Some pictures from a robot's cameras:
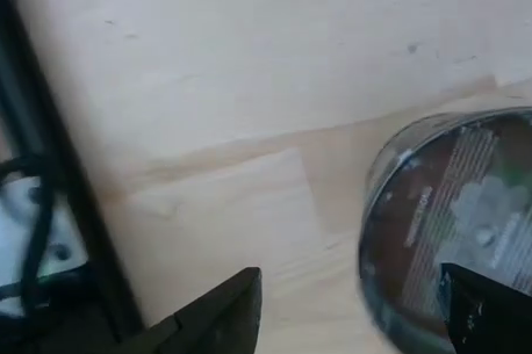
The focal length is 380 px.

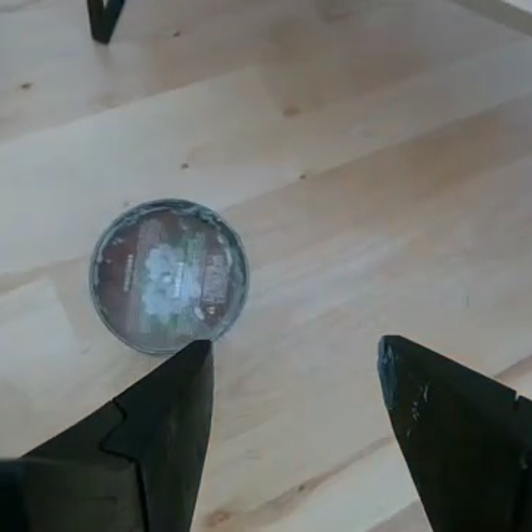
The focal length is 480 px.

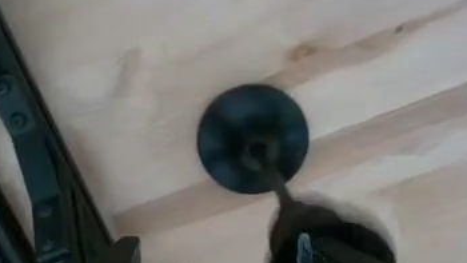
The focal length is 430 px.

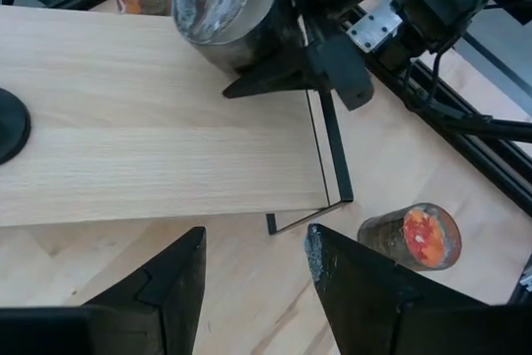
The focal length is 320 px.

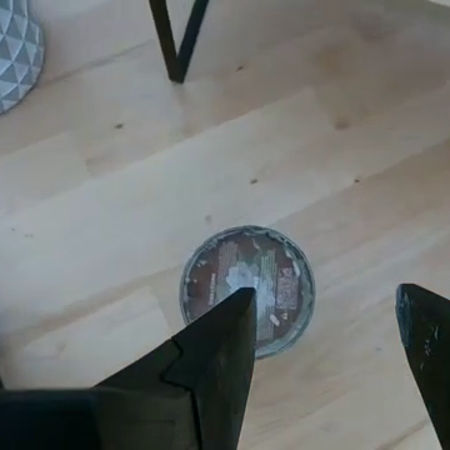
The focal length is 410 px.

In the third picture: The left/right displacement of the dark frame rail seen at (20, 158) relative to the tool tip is 10.7 centimeters left.
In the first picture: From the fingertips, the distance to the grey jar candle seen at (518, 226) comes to 5.0 centimeters.
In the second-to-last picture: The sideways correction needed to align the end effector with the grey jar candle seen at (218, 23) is 1.6 centimeters left.
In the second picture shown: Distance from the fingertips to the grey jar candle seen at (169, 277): 13.4 centimeters.
